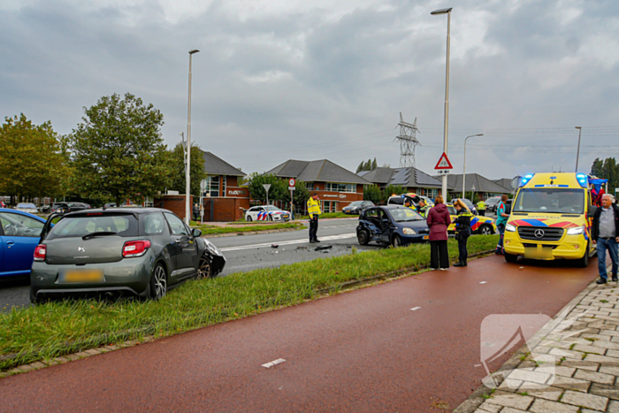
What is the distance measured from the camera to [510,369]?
4.02 m

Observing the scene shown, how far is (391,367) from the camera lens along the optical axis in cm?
415

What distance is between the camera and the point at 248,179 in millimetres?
65938

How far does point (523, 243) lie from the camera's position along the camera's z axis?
35.2 ft

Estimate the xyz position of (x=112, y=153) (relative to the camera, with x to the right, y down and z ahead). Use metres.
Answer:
(-11.31, -3.05, 25.27)

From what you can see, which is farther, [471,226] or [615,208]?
[471,226]

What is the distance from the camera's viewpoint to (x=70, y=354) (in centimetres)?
450

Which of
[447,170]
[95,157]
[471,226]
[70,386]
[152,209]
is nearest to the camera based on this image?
[70,386]

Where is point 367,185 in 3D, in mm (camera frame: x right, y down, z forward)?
(9027, -3308, 68500)

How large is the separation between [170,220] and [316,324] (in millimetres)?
3325

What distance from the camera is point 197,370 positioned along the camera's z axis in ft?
13.3

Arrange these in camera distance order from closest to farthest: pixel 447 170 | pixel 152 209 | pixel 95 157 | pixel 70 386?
1. pixel 70 386
2. pixel 152 209
3. pixel 447 170
4. pixel 95 157

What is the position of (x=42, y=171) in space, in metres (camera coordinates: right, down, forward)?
(-23.75, -3.15, 39.16)

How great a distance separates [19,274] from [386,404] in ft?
22.6

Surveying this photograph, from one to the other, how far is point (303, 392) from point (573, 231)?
915cm

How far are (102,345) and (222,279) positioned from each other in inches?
123

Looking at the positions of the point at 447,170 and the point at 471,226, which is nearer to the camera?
the point at 447,170

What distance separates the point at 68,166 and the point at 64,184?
1.83 metres

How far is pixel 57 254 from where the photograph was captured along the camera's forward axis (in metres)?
5.79

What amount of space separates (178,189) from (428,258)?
47076mm

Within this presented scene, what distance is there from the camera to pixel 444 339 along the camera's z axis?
5004mm

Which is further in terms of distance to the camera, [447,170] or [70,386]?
[447,170]

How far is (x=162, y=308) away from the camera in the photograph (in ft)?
18.9
